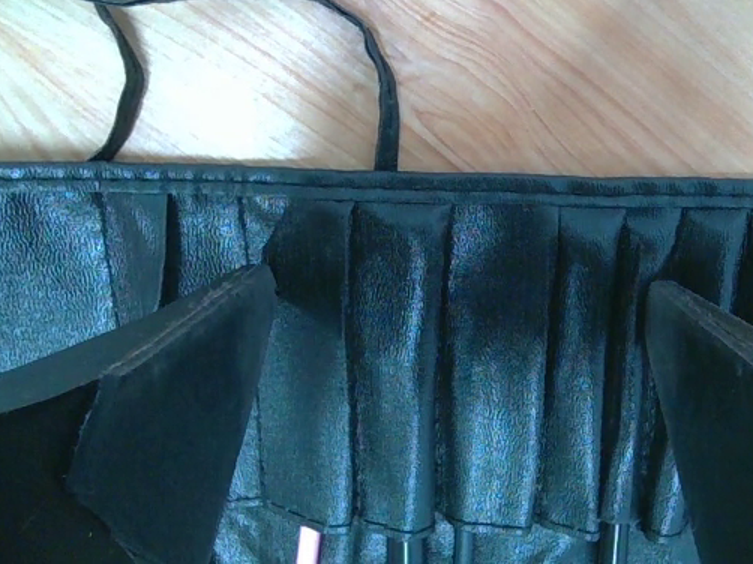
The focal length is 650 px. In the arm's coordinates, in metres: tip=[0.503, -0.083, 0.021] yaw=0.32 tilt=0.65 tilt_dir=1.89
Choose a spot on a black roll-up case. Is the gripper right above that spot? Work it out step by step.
Black roll-up case: at (488, 279)
Spot straight below the gripper: (456, 291)
Gap right in the image ≈ 0.007 m
Gap up in the image ≈ 0.003 m
Image right, in the arm's axes = (cos(yaw), sin(yaw)) = (cos(0.32), sin(0.32)) = (0.949, 0.315)
Image up, in the arm's axes = (-sin(yaw), cos(yaw)) = (-0.315, 0.949)
Move = gap right × image right + gap up × image up = 0.007 × (0.949, 0.315) + 0.003 × (-0.315, 0.949) = (0.006, 0.005) m
Target = tip + move = (0.503, -0.083) + (0.006, 0.005) = (0.509, -0.078) m
Length of the move = √(0.006² + 0.005²) = 0.008 m
Lined up (within 0.02 m)? 0.008 < 0.02, so yes
